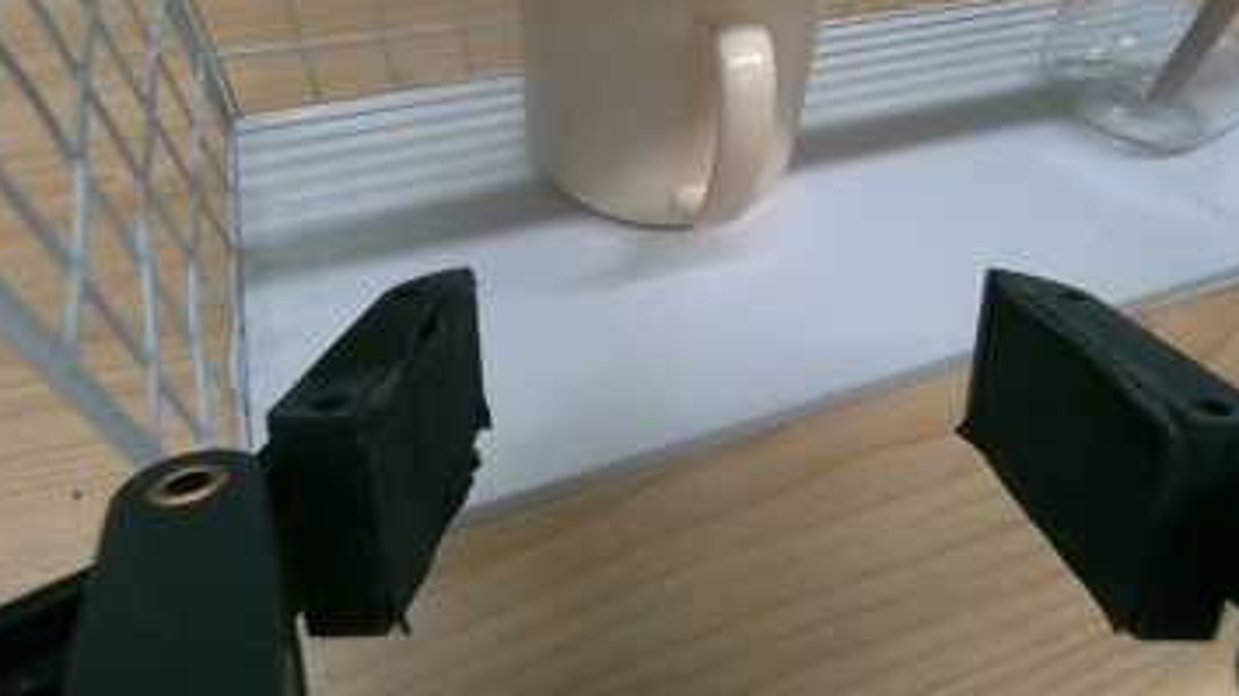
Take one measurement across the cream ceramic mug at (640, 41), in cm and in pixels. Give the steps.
Physical span ≈ 7.4 cm
Edges: (523, 41), (813, 41)
Span in pixels = 813 − 523 = 290 px
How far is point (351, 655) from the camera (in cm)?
16.3
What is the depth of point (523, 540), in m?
0.181
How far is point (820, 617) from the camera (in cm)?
17.5
